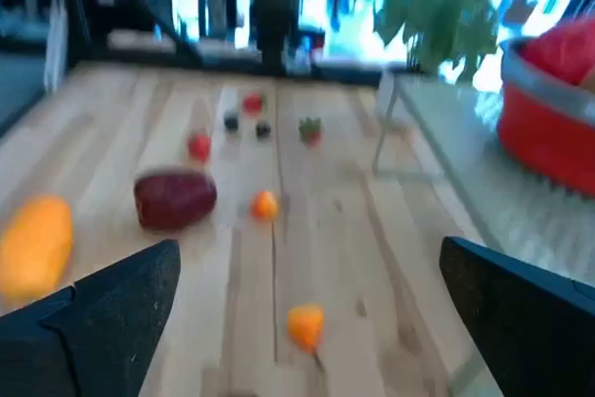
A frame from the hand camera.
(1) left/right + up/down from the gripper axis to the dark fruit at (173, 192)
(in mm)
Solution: To line the gripper up with the dark fruit at (173, 192) in its own frame, it should move 122 mm to the left and 66 mm down.
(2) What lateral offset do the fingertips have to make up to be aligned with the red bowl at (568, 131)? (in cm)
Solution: It's 17.7 cm to the right.
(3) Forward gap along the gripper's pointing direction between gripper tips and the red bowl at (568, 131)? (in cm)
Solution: 14.1 cm ahead.
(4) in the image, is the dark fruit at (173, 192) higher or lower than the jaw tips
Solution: In the image, the dark fruit at (173, 192) appears higher than the jaw tips.
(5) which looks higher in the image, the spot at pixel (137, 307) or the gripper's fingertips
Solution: The gripper's fingertips are higher in the image.
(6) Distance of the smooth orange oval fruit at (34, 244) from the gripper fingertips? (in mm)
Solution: 293 mm in a straight line.
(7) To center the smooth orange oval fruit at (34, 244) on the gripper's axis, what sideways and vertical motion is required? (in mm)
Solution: It's 222 mm to the left and 88 mm down.
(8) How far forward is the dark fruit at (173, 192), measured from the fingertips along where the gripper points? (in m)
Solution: 0.237 m ahead.
